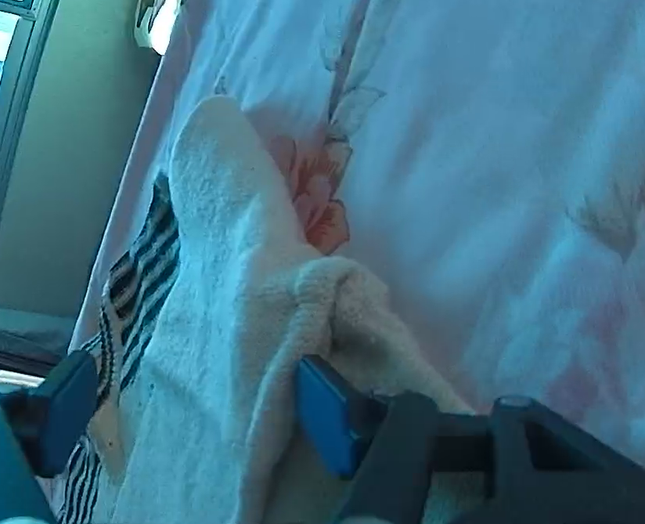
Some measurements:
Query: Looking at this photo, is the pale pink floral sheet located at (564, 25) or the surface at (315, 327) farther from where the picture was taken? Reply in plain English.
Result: Probably the surface at (315, 327).
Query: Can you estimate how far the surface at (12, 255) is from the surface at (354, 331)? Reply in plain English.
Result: Best guess: 194.7 cm.
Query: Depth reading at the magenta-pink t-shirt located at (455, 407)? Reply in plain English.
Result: I can't tell, because I don't see any magenta-pink t-shirt.
